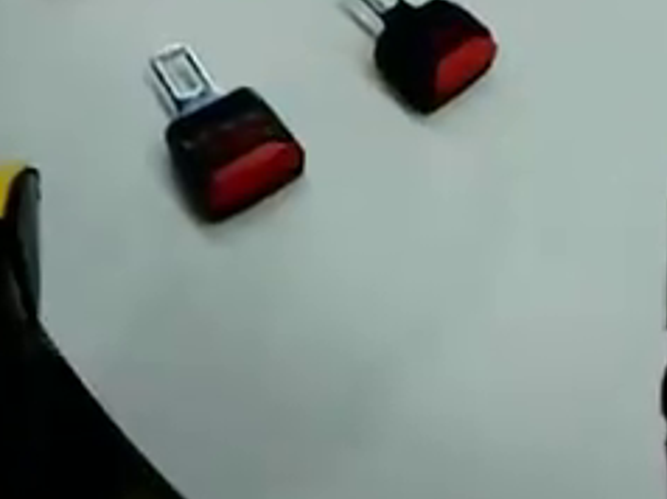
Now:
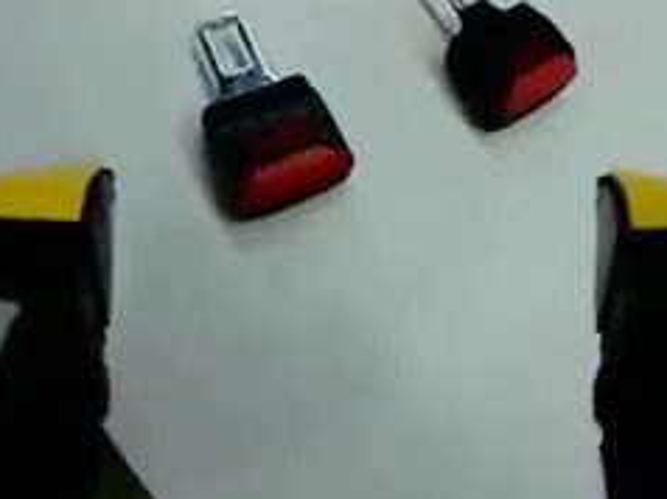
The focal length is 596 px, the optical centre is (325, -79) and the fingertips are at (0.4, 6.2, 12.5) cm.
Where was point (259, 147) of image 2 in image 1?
[218, 154]
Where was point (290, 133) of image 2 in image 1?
[243, 137]
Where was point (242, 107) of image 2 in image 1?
[198, 122]
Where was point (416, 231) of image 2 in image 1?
[371, 211]
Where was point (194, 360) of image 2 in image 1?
[190, 352]
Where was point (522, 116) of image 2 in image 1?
[452, 97]
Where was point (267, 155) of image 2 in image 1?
[226, 159]
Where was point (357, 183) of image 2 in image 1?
[310, 175]
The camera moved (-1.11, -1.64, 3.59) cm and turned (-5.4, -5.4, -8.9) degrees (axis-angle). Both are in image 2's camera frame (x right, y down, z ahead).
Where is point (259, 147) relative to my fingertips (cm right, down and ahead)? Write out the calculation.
Match in image 1: (218, 154)
Lens distortion: noticeable, but triangulation still works here
With the camera's turn undone = (218, 154) rotated by (5.4, 5.4, 8.9) degrees = (249, 75)
Shift in y = 75 - 147 = -72 px
Pixels from centre = 75 - (-79) = 154 px
Depth = (focal length * move down - pixels from centre * move ahead) / shift = (596 * (-1.64) - 154 * 3.59) / (-72) = (-977.44 - 552.86) / (-72) = -1530.3 / (-72) = 21.3 cm
Right of the camera ≈ -2.5 cm
Down from the camera ≈ 8.5 cm
From the fingertips = (right, down, depth) - fingertips = (-2.5, 8.5, 21.3) - (0.4, 6.2, 12.5) = (-2.9, 2.3, 8.8) cm
Between the fingers? no
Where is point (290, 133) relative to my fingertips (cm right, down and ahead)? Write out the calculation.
Match in image 1: (243, 137)
Lens distortion: small
With the camera's turn undone = (243, 137) rotated by (5.4, 5.4, 8.9) degrees = (274, 63)
Shift in y = 63 - 133 = -70 px
Pixels from centre = 63 - (-79) = 142 px
Depth = (focal length * move down - pixels from centre * move ahead) / shift = (596 * (-1.64) - 142 * 3.59) / (-70) = (-977.44 - 509.78) / (-70) = -1487.22 / (-70) = 21.2 cm
Right of the camera ≈ -1.3 cm
Down from the camera ≈ 7.9 cm
From the fingertips = (right, down, depth) - fingertips = (-1.3, 7.9, 21.2) - (0.4, 6.2, 12.5) = (-1.7, 1.7, 8.7) cm
Between the fingers? no
